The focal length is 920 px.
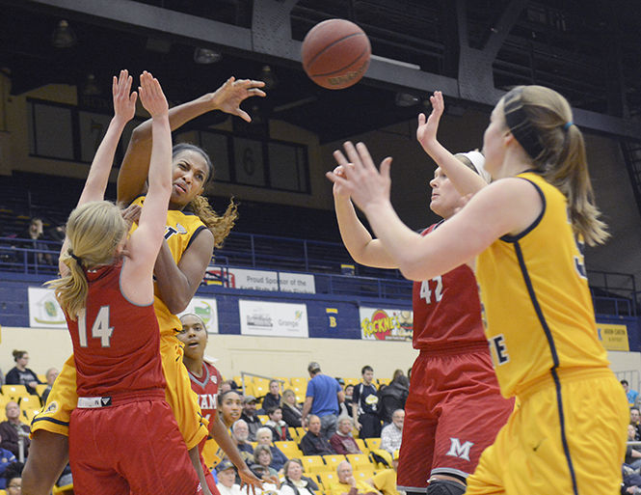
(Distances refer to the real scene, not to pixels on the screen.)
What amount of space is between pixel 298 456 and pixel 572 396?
10399 mm

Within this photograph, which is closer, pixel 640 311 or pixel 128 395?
pixel 128 395

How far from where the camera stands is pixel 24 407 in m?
12.0

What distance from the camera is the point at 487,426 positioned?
3686mm

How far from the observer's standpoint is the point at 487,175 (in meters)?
4.08

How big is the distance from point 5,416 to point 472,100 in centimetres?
942

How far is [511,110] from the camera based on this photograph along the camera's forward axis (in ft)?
8.80

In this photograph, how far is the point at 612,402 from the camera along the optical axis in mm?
2473

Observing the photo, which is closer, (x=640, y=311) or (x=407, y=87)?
(x=407, y=87)

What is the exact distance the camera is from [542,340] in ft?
8.38

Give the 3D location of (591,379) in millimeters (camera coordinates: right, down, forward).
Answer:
(737, 359, 2508)

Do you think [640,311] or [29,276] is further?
[640,311]

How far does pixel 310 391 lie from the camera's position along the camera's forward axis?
1372cm

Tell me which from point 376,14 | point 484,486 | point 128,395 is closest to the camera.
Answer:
point 484,486

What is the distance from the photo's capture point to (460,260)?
251cm

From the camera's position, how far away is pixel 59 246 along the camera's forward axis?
1772cm

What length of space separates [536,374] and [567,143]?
0.67 metres

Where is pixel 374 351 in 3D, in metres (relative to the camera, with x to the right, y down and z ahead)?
(1.13, 2.17, 19.25)

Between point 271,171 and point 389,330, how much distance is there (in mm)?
7641

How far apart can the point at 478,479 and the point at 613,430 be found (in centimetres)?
42

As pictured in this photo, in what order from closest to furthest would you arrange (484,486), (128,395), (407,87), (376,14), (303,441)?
(484,486)
(128,395)
(303,441)
(407,87)
(376,14)

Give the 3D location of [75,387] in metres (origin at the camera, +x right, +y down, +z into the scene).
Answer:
(-0.98, 0.56, 3.68)

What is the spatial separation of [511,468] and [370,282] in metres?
19.6
